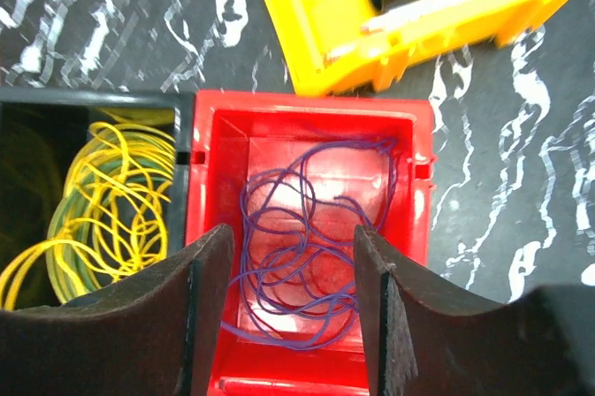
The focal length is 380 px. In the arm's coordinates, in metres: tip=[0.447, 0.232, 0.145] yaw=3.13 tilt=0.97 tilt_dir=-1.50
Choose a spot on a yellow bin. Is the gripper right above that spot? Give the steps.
Yellow bin: pixel (319, 11)
Spot straight below the gripper: (316, 229)
Offset right in the picture ≈ 0.004 m
Offset up in the picture ≈ 0.153 m
Picture right, in the arm's axes = (cos(yaw), sin(yaw)) = (cos(3.13), sin(3.13)) = (-1.000, 0.012)
Picture up, in the arm's axes = (-sin(yaw), cos(yaw)) = (-0.012, -1.000)
Move = offset right × picture right + offset up × picture up = 0.004 × (-1.000, 0.012) + 0.153 × (-0.012, -1.000) = (-0.006, -0.153) m
Target = tip + move = (0.447, 0.232) + (-0.006, -0.153) = (0.441, 0.079) m
Length of the move = √((-0.006)² + (-0.153)²) = 0.153 m
Lined up (within 0.02 m)? 0.153 ≥ 0.02, so no
